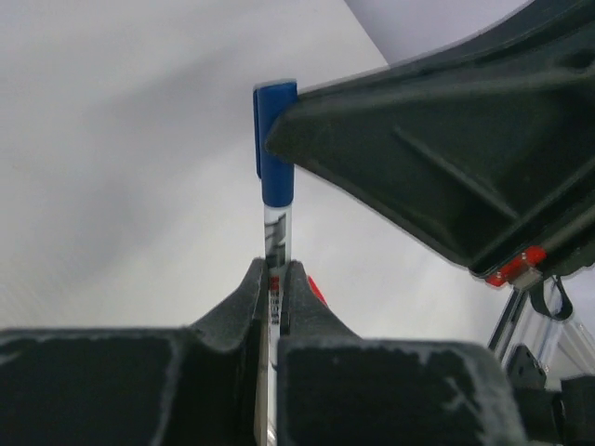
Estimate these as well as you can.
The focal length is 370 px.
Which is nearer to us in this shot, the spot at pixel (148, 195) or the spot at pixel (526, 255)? the spot at pixel (526, 255)
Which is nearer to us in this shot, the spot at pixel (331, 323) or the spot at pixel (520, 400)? the spot at pixel (331, 323)
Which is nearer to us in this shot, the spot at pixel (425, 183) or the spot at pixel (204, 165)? the spot at pixel (425, 183)
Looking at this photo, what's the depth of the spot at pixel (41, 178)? Roughly 29.2 centimeters from the viewpoint.
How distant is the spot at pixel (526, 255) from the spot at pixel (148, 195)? About 30.4 centimeters.
